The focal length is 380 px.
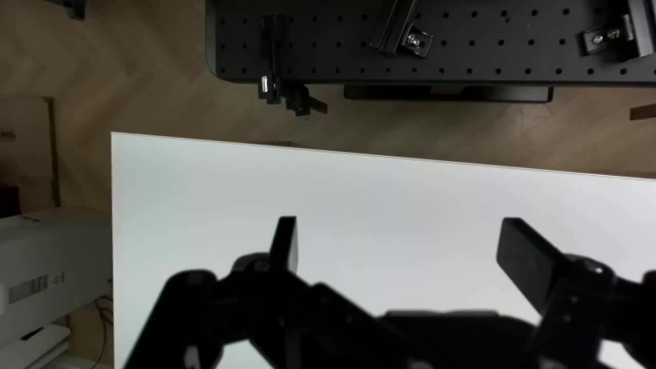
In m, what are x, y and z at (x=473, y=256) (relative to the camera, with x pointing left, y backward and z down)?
(-0.185, -0.487, 0.091)

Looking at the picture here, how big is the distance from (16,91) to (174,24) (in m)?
0.774

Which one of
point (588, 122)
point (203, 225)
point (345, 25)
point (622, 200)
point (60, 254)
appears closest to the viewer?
point (345, 25)

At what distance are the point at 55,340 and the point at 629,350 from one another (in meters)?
2.076

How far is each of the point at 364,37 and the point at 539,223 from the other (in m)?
0.306

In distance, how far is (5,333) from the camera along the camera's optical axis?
3.884 feet

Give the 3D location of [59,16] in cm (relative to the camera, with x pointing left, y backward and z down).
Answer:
(101.9, -141.9, -64.0)

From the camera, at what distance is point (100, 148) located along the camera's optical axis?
146.1cm

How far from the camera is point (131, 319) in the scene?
62.6 centimetres

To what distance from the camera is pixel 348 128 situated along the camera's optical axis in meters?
1.206

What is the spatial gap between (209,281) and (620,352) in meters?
0.561

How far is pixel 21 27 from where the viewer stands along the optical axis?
4.822ft

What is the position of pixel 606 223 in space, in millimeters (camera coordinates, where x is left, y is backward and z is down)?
(-328, -447, 44)

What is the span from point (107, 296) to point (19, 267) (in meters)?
0.492

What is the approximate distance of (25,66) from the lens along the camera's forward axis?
149.0cm

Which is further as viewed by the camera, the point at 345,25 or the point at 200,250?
the point at 200,250

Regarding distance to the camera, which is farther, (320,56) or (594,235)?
(594,235)

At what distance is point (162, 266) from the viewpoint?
0.596 metres

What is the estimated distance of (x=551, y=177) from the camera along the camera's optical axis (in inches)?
17.80

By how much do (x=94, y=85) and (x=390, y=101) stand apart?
1122 mm

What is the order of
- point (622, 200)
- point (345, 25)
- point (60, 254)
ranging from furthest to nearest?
point (60, 254) → point (622, 200) → point (345, 25)

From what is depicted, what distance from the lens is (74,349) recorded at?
1.709 meters

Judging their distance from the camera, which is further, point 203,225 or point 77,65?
point 77,65
